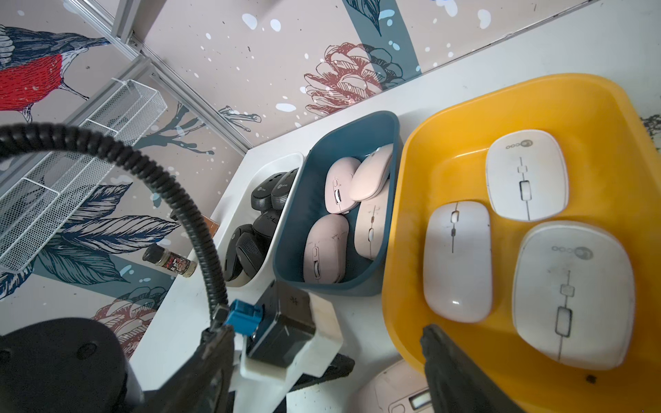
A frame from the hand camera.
Q: Give the lateral move that would center the gripper on the blue bin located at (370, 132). Answer in centimeters. A rough figure will do. Tell me briefly.
A: 6 centimeters right, roughly.
Q: Up or down relative to the camera picture to get the arm pointing at the blue bin? Tell me briefly.
A: Up in the wrist-cam view.
Q: Is the black mouse located at (283, 187) less than 55 centimeters away from the gripper tips or not?
A: yes
Q: Give me the side offset to the black mice located at (232, 264), measured from the fingertips. Answer in centimeters. A rough figure will do. Tell me briefly.
A: Close to 16 centimeters left.
